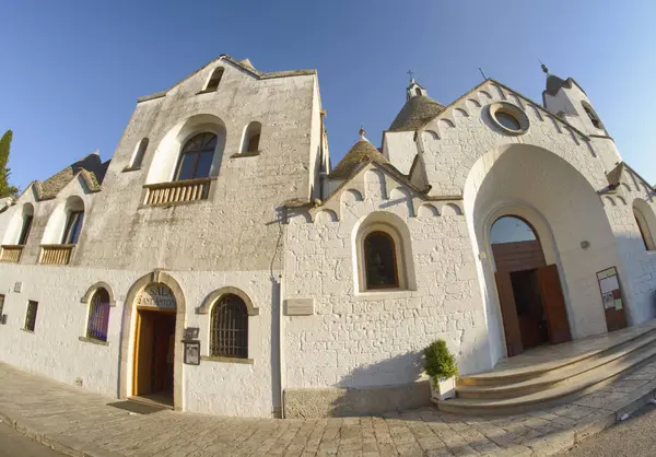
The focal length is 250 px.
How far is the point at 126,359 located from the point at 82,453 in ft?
9.21

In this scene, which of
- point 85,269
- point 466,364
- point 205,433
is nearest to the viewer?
point 205,433

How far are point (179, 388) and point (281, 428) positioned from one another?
9.29ft

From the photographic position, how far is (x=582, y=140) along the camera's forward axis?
8.22m

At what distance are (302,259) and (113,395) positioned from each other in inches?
241

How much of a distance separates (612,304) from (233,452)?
1058 cm

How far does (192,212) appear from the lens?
7.20 meters

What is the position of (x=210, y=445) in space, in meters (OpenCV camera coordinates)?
(-2.02, 3.72, 4.23)

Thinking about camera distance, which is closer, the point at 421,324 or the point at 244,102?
the point at 421,324

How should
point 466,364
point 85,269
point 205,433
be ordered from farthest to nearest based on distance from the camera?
point 85,269
point 466,364
point 205,433

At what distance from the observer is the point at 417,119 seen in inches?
538

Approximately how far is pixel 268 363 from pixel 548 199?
10312mm

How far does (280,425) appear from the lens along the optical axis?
492cm

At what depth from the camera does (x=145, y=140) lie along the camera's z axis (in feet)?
30.5

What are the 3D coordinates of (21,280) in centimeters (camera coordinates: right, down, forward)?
(-1139, 193, 916)

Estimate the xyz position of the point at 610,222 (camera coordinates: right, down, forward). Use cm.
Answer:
(853, -18, 745)

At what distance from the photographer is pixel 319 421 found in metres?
5.03

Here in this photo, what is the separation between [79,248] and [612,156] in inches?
812

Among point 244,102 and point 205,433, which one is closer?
point 205,433

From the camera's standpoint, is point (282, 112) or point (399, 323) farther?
point (282, 112)

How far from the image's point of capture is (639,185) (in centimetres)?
860

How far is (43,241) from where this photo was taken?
9.20 meters

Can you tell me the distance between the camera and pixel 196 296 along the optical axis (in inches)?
248
